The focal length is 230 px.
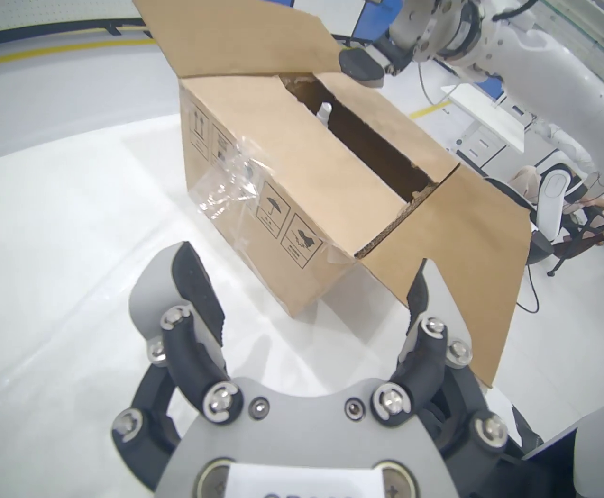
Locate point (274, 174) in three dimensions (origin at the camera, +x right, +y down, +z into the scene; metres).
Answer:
(-0.022, -0.061, 0.184)

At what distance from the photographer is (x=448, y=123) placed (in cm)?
308.9

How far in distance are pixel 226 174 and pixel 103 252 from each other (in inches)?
7.06

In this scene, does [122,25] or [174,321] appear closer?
[174,321]

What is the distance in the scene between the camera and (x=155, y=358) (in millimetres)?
77

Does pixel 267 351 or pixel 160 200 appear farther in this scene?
pixel 160 200

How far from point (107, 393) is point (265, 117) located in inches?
11.84

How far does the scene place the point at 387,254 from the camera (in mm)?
174

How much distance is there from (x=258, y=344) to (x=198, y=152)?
22.7cm

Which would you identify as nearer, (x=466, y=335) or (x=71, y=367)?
(x=466, y=335)

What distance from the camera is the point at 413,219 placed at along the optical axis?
0.686 feet

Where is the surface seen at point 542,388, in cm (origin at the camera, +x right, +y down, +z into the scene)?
(146.9, 85.9, 120.1)

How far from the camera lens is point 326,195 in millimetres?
193

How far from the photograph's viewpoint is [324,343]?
0.950 ft

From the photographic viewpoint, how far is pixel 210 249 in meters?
0.305

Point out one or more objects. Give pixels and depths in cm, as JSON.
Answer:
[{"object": "white bottle cap", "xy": [325, 113], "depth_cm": 31.0}]

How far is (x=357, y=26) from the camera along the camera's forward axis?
305.6 centimetres
